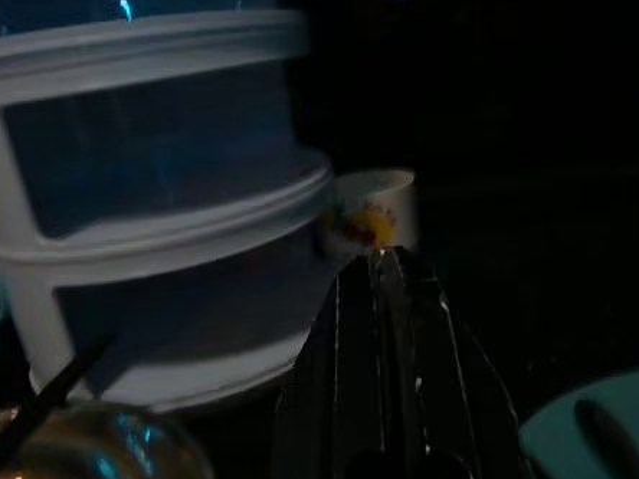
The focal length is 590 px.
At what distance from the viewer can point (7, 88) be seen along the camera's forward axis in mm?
293

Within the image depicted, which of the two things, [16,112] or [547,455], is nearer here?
[547,455]

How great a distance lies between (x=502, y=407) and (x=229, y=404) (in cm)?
30.1

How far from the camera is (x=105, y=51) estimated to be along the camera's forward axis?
285 millimetres

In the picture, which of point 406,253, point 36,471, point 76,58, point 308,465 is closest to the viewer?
point 308,465

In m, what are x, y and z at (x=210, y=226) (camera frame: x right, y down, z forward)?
(-0.059, -0.008, 0.323)

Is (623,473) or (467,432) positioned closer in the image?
(467,432)

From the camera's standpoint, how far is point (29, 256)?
326 mm

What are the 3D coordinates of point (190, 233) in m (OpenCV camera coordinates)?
(-0.069, -0.004, 0.319)

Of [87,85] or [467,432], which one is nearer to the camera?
[467,432]

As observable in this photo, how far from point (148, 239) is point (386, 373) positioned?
26.3 centimetres

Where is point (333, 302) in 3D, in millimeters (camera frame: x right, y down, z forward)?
(2, 9, 87)

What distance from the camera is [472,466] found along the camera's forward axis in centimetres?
6.3

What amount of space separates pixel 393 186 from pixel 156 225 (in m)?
0.203

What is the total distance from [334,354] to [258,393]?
292 millimetres

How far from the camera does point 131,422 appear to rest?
0.725 ft

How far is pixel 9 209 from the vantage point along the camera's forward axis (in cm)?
32.4

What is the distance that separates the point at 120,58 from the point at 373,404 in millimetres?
264

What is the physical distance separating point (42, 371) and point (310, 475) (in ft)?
1.145

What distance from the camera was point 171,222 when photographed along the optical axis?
0.326 meters

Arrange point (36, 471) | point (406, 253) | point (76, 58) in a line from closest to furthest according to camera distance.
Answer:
point (406, 253), point (36, 471), point (76, 58)

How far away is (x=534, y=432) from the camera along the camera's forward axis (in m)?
0.261

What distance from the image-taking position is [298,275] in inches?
18.81
